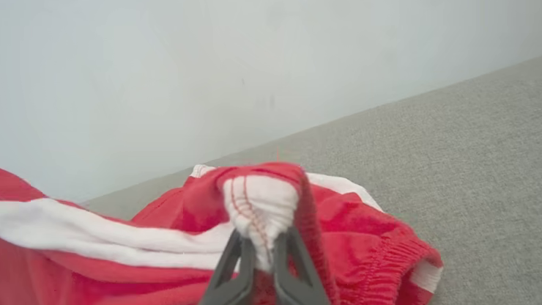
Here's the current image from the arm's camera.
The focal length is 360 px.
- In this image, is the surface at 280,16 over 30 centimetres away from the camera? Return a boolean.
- True
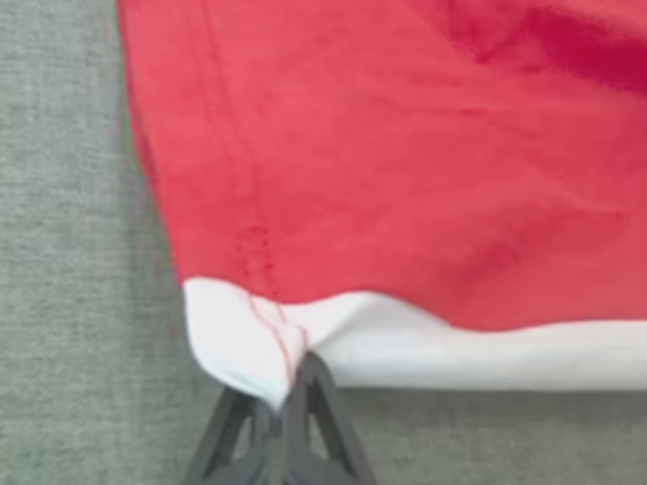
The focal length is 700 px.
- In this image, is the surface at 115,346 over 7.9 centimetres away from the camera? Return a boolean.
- True
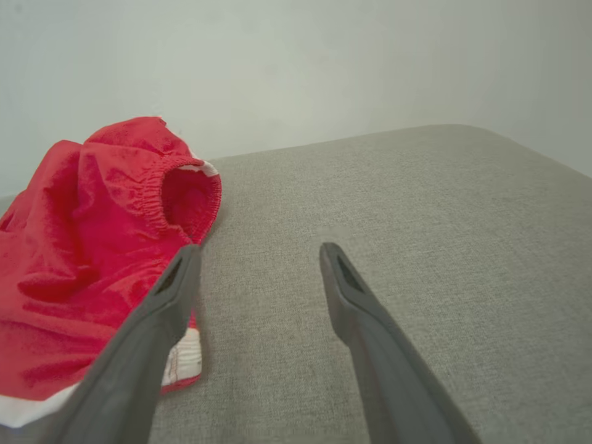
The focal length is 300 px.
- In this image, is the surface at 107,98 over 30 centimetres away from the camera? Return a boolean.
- True
